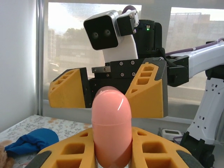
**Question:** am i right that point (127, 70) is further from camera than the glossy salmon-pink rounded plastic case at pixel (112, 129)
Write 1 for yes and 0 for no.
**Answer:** 1

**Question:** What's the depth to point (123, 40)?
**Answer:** It's about 18.3cm away.

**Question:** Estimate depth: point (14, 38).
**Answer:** It's about 65.1cm away.

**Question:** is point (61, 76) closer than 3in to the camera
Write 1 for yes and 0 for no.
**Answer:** 0

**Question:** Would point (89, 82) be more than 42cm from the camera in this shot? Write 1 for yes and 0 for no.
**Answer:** 0

